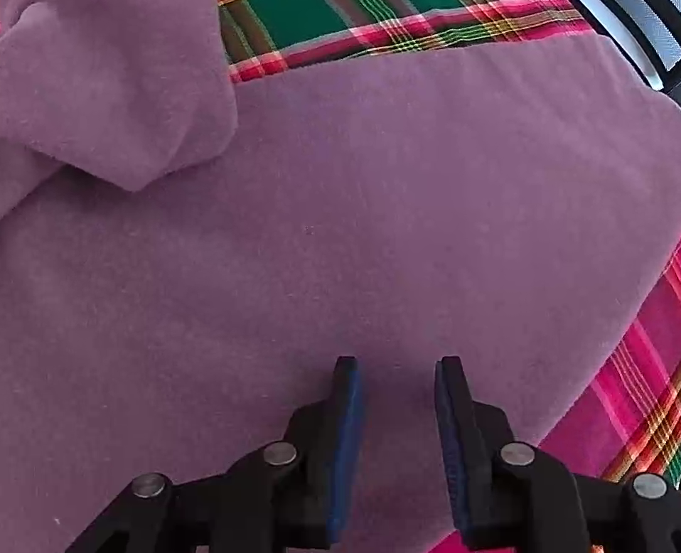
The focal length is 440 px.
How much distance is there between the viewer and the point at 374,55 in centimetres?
17.1

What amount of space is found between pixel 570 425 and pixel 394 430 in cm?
7.2

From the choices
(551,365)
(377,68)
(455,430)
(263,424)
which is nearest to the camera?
(455,430)

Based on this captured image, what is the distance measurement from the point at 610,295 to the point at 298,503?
0.15 metres

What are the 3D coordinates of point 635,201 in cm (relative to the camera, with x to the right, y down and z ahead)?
(14.2, -3.6, 17.4)

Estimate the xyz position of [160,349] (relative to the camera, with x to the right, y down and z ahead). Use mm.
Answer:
(-51, 21, 115)

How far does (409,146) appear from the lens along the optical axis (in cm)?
15.6

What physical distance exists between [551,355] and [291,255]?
0.319ft

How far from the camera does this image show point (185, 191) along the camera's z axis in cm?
13.1

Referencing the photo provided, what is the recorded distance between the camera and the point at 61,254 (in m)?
0.11

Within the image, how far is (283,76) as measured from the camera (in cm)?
15.4

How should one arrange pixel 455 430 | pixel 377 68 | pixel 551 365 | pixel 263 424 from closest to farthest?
1. pixel 455 430
2. pixel 263 424
3. pixel 551 365
4. pixel 377 68

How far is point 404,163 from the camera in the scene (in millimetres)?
153

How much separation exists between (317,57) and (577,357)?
15.8 cm

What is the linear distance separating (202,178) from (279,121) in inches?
1.40

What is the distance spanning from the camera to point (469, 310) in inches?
5.55

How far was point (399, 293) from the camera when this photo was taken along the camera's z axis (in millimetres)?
137

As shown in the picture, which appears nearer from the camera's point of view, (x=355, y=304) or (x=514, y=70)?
(x=355, y=304)

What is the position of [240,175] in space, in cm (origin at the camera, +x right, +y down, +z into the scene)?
(-3.3, -3.3, 13.8)

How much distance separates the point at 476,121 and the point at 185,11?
0.12m

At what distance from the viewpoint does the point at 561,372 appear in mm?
140

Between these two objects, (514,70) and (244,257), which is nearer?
(244,257)

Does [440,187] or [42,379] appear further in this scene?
[440,187]
